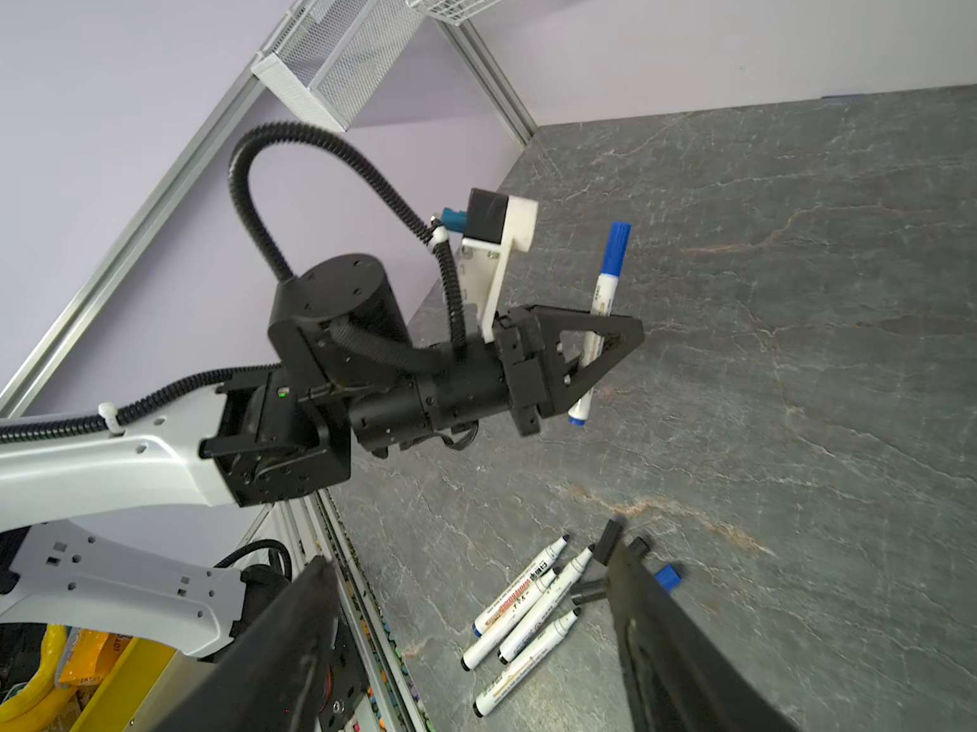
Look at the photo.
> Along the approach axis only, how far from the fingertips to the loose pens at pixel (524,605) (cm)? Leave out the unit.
17.9
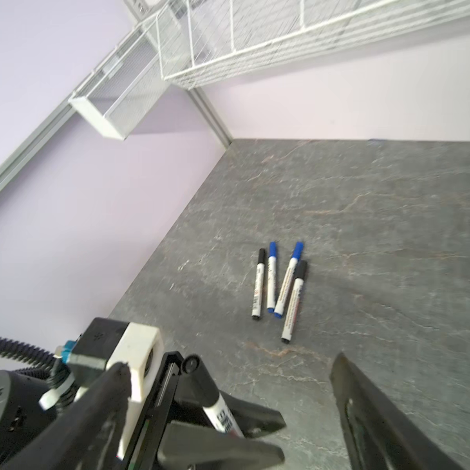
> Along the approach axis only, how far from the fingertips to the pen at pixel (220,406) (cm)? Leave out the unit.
4.2
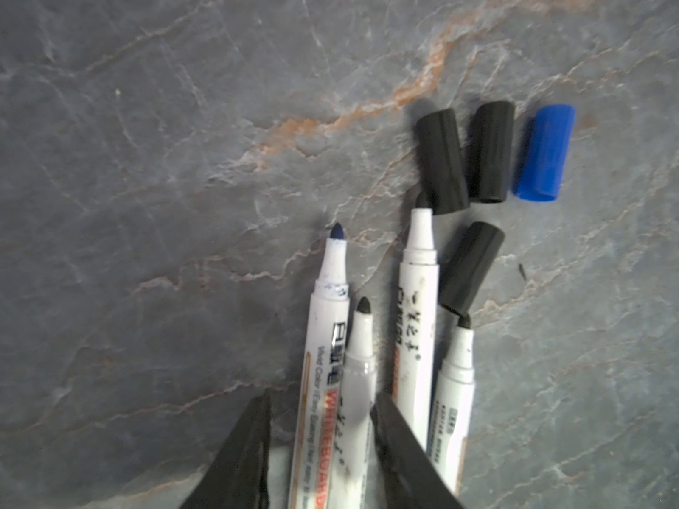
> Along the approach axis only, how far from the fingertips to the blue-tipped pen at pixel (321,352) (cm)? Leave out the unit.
1.5
